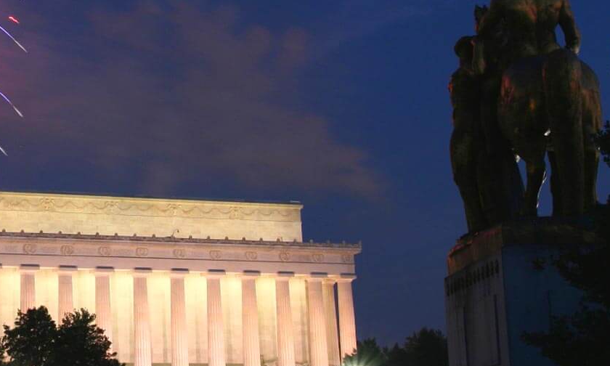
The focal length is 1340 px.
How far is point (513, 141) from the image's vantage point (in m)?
22.5

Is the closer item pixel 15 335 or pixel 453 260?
pixel 453 260

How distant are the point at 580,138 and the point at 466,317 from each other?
3.63 meters

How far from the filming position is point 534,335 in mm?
19230

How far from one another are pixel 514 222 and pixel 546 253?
68cm

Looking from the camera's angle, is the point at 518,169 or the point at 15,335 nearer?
the point at 518,169

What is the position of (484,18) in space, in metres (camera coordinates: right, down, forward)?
(3.11, -2.85, 23.27)

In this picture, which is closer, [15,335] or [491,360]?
[491,360]

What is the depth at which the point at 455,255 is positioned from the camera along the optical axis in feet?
77.6

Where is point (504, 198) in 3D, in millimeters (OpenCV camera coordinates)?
(3420, 256, 23359)

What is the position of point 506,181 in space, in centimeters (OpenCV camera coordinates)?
(348, -3, 2348)

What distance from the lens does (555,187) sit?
73.0 ft

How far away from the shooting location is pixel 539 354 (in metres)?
20.4

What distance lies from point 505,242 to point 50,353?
61580 millimetres

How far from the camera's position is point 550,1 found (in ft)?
75.0

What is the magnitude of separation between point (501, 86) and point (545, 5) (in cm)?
157

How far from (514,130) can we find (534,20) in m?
1.98

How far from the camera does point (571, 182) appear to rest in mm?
21849

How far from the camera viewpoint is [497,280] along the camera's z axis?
21068 millimetres

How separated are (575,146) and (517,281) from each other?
2.55m

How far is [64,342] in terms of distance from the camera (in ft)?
262
